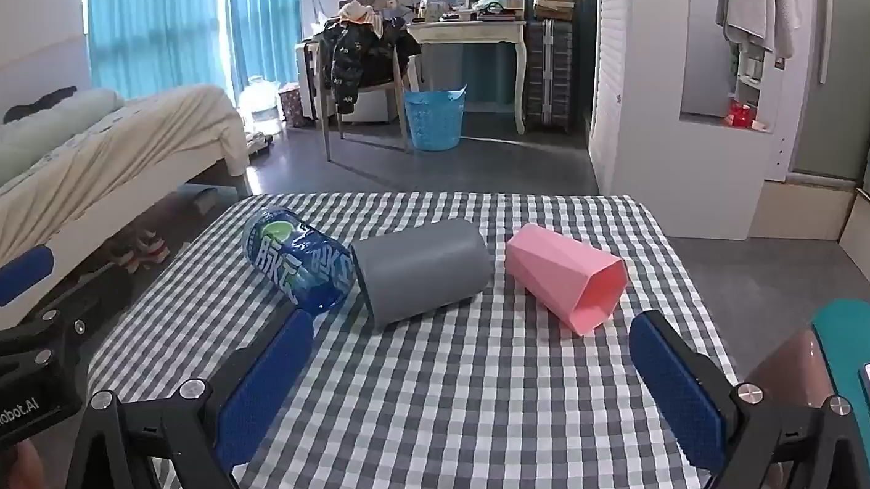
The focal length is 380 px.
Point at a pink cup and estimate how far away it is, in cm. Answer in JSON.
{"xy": [566, 279], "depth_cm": 27.4}
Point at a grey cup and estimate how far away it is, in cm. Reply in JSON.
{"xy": [421, 273], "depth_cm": 28.3}
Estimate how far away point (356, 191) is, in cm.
172.4
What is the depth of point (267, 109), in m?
2.63
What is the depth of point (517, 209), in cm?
46.3
